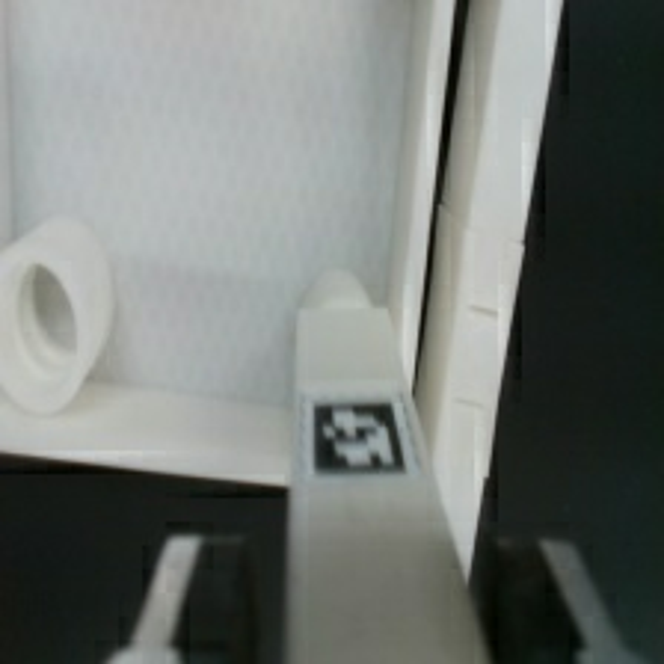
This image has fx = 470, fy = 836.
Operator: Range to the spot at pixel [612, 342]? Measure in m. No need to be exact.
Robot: 0.20 metres
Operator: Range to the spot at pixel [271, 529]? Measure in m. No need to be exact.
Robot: 0.21 metres
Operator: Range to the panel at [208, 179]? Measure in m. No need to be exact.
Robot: 0.18 metres
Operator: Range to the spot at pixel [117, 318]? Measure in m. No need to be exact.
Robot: 0.18 metres
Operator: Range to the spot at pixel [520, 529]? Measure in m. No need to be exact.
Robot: 0.22 metres
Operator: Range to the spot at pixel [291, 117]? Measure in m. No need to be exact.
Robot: 0.18 metres
